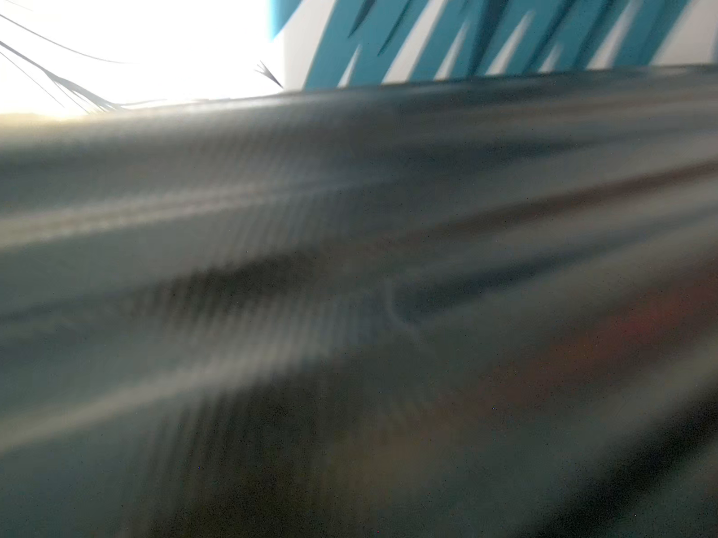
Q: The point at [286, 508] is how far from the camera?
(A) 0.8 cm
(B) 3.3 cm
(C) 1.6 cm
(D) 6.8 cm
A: (D)
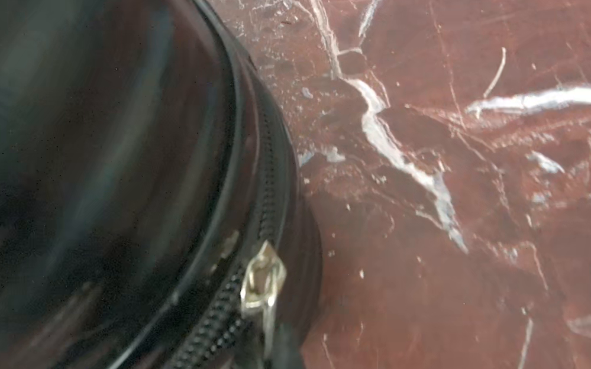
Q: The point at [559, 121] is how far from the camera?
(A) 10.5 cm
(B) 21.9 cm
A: (B)
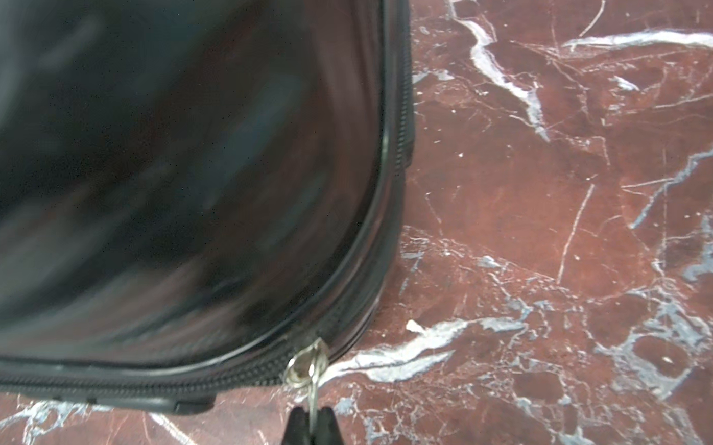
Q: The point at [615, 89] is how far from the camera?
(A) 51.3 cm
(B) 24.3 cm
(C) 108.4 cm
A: (B)
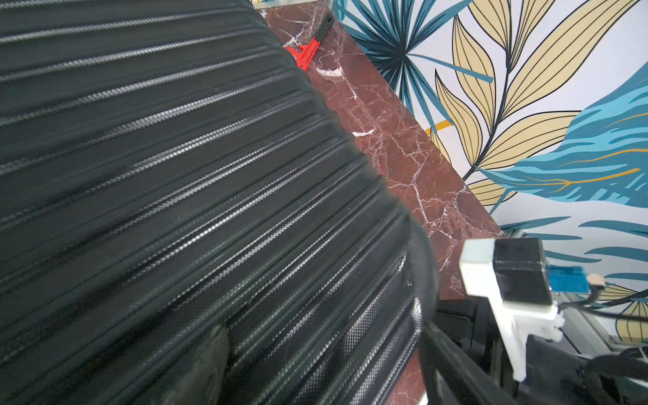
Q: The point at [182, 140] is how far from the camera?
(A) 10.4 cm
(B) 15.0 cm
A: (A)
